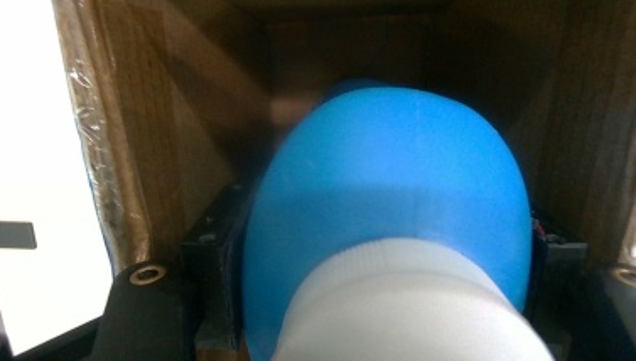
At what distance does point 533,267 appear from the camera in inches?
2.82

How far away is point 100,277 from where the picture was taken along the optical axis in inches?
11.11

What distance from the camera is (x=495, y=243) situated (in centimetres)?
6.9

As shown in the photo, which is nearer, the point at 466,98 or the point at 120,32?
the point at 120,32

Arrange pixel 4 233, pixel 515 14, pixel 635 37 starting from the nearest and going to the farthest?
pixel 635 37 < pixel 515 14 < pixel 4 233

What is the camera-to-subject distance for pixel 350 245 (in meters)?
0.067

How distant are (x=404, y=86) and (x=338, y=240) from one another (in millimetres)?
164

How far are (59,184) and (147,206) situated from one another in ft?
0.821

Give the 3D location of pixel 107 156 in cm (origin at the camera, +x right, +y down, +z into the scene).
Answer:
(-3.7, -0.4, 6.6)

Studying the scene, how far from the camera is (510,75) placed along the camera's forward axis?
3.55 inches

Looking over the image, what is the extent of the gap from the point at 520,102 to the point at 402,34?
0.432 ft

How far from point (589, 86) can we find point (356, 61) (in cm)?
14.6

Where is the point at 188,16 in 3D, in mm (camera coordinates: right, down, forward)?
(-28, -36, 80)

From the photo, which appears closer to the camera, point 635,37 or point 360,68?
point 635,37

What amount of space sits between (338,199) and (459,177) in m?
0.023

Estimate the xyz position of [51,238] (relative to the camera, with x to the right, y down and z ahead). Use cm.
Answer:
(-19.8, 4.3, 27.5)

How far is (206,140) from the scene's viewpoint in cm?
9.2

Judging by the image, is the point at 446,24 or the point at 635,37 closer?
the point at 635,37

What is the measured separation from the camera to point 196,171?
0.281ft

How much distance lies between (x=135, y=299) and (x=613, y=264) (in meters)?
0.082

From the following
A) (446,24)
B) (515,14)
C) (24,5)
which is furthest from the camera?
(24,5)

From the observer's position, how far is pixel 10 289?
29.0 cm

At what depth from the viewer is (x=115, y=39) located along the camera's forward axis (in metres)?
0.065
